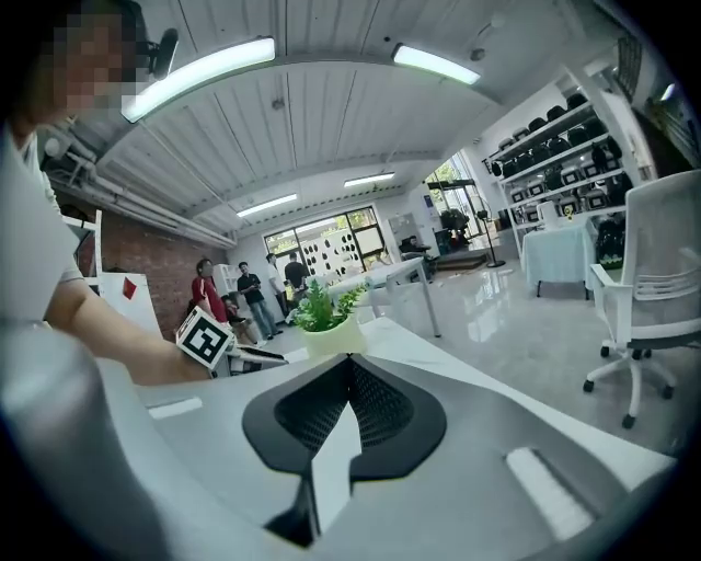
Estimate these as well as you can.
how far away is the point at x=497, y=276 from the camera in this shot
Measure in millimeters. Looks like 2244 millimeters.
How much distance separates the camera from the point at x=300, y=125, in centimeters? Maybe 174.0 centimeters.
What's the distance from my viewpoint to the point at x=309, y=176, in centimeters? Close to 273.8 centimeters.
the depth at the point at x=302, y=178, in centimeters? Maybe 270.8 centimeters.
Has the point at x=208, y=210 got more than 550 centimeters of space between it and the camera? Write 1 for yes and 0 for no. 0
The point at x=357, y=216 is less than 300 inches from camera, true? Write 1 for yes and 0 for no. 1
